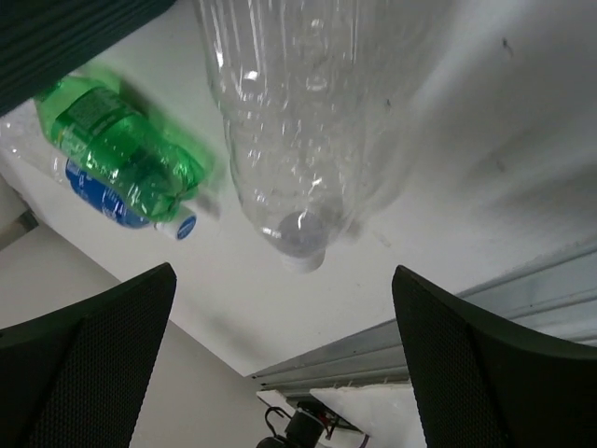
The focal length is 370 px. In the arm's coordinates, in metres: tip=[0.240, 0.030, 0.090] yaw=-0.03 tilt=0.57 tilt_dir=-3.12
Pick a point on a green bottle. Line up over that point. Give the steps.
Green bottle: pixel (96, 130)
Where the gripper would land: (371, 157)
Gap right in the picture ≈ -0.188 m
Gap up in the picture ≈ -0.034 m (as if seen from straight overhead; perspective puts the point's pixel above the landing spot)
Picture right, in the arm's axes = (cos(yaw), sin(yaw)) = (cos(-0.03), sin(-0.03)) = (1.000, -0.030)
Picture up, in the arm's axes = (-sin(yaw), cos(yaw)) = (0.030, 1.000)
Move = gap right × picture right + gap up × picture up = -0.188 × (1.000, -0.030) + (-0.034) × (0.030, 1.000) = (-0.189, -0.028) m
Goal = tip + move = (0.240, 0.030) + (-0.189, -0.028) = (0.051, 0.002) m
Distance to move = √((-0.189)² + (-0.028)²) = 0.191 m
Lined up before moving (within 0.02 m)? 0.191 ≥ 0.02, so no
